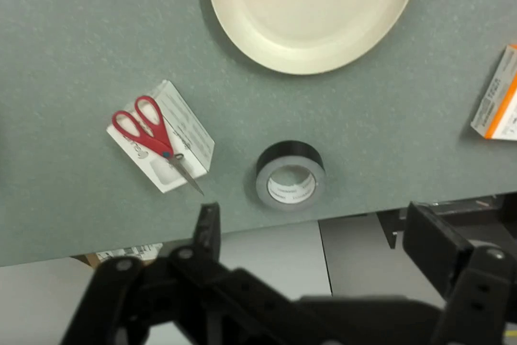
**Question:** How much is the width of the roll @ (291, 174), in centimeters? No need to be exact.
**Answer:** My estimate is 11 centimeters.

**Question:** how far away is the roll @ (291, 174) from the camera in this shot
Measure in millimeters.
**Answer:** The camera is 625 millimeters from the roll @ (291, 174).

